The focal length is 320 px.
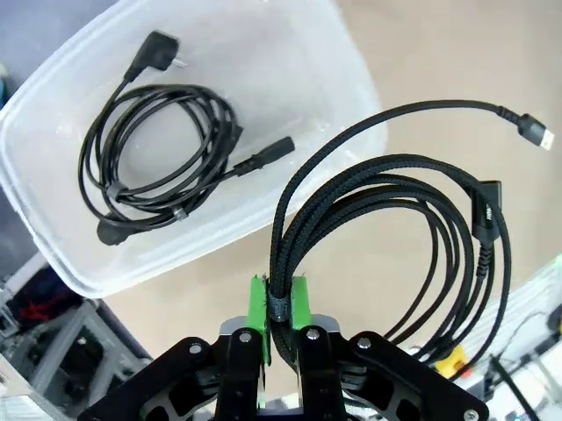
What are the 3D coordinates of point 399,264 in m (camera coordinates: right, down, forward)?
(0.165, 0.065, 0.416)

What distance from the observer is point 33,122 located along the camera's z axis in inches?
9.84

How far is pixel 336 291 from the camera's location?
0.426 m

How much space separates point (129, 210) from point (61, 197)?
8.4 centimetres

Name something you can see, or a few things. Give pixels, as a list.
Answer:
- stored cable [157,157]

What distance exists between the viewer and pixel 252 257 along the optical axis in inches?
15.61

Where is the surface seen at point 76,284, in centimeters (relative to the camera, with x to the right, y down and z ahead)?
(-20.0, 6.7, 26.6)

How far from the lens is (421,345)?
48.4 centimetres

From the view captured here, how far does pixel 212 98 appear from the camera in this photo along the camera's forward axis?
278mm

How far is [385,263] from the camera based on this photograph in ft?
1.358

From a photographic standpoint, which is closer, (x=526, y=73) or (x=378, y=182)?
(x=378, y=182)

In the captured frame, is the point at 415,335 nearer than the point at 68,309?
Yes

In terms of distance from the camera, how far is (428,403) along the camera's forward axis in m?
0.072

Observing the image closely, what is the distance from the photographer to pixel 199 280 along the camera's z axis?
1.331ft

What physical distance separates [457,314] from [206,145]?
25.5 centimetres

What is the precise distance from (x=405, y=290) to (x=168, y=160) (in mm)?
367

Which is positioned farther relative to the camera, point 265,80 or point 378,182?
point 265,80

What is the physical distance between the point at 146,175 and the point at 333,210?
270mm
